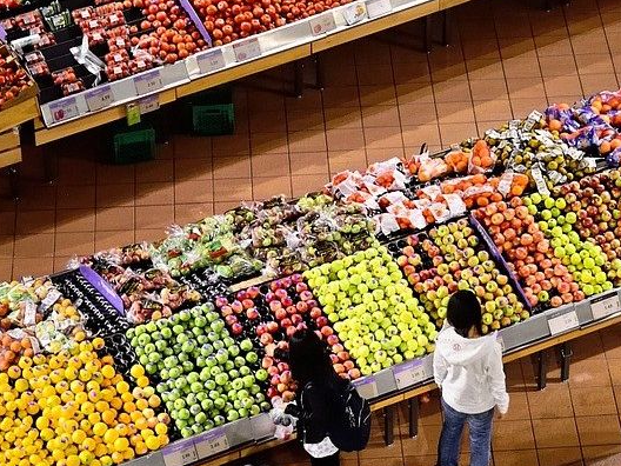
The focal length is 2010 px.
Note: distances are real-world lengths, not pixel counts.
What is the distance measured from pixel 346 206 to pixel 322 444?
66.2 inches

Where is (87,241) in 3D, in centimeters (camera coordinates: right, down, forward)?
(-115, 5, 1035)

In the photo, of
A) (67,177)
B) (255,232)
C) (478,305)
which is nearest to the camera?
(478,305)

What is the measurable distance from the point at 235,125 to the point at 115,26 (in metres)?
1.10

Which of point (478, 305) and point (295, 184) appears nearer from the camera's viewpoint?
point (478, 305)

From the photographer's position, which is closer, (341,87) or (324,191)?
(324,191)

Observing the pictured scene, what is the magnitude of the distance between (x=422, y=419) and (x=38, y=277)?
6.35ft

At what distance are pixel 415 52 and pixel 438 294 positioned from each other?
127 inches

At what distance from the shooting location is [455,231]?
9.07 m

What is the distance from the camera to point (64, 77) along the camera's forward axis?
10.1m

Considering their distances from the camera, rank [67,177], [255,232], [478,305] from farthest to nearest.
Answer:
[67,177] → [255,232] → [478,305]

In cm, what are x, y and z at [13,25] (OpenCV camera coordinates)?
(-154, -108, 1042)

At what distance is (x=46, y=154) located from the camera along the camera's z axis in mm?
10770

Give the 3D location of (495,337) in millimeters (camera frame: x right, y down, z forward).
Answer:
(767, 431, 8294)

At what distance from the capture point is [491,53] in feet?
38.4

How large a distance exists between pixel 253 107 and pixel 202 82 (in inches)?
37.7

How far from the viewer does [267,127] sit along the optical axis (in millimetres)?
11183

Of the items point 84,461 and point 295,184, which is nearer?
point 84,461

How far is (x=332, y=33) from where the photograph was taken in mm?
10665

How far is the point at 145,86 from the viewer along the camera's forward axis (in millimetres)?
10264

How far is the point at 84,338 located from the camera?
856 cm

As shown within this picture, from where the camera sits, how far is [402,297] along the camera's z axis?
28.7 ft

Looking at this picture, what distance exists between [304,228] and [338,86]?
249 centimetres
